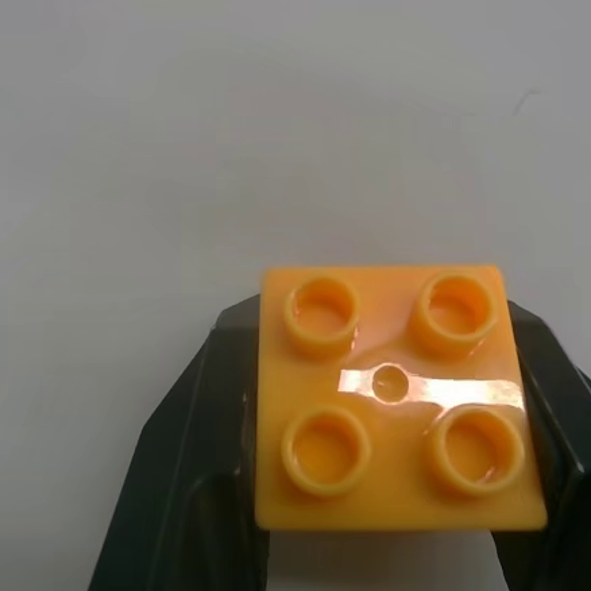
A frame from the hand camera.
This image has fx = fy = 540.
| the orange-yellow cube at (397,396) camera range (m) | 0.07 |
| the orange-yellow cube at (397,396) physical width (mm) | 34 |
